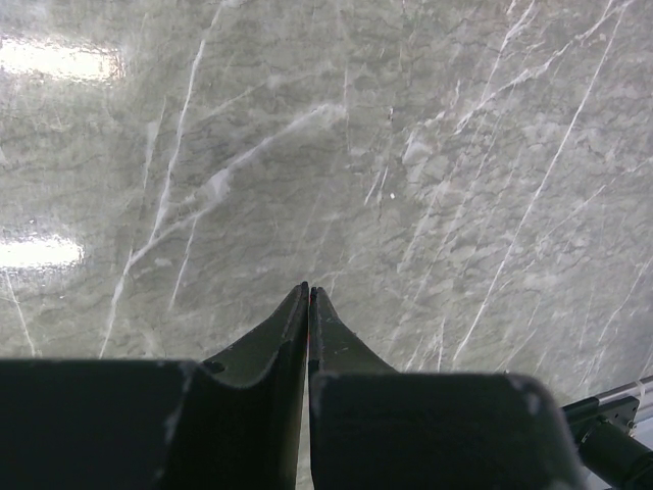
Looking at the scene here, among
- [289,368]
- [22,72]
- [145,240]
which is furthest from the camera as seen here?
[145,240]

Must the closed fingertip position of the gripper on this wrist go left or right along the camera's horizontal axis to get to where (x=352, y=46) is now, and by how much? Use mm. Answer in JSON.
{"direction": "right", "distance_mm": 23}

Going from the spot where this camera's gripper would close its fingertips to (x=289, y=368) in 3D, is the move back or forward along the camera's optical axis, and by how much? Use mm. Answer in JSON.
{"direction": "back", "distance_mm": 67}

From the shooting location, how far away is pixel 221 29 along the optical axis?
0.208m

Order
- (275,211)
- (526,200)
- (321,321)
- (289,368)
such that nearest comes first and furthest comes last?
(289,368) < (321,321) < (275,211) < (526,200)

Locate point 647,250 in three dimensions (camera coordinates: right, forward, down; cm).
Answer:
(37.0, 45.3, 0.3)

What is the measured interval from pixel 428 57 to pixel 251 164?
13.9 centimetres

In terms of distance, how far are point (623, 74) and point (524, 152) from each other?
0.418ft

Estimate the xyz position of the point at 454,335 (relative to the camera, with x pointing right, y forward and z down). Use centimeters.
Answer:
(11.5, 35.4, 7.8)

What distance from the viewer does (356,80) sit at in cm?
24.8

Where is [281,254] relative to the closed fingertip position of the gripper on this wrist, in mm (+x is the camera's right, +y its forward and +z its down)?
(-23, 111, -13)

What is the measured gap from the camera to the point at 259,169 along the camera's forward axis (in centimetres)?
23.8

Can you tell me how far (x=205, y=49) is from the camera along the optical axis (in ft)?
0.682

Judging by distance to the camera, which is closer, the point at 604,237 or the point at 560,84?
the point at 560,84

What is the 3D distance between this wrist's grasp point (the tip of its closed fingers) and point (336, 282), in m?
0.137

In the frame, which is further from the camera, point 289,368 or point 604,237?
point 604,237

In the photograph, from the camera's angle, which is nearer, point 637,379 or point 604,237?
point 604,237

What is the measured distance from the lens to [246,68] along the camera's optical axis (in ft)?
0.719

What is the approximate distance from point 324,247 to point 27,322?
0.175 m

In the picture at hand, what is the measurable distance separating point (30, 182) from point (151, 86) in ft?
0.247

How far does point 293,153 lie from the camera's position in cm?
24.4

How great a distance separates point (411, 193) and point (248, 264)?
128mm

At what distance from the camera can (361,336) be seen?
0.309 metres

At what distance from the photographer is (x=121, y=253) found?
22.0 cm

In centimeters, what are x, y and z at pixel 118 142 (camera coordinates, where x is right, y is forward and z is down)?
(-10.6, 20.3, -5.4)

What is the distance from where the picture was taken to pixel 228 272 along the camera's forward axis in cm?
24.9
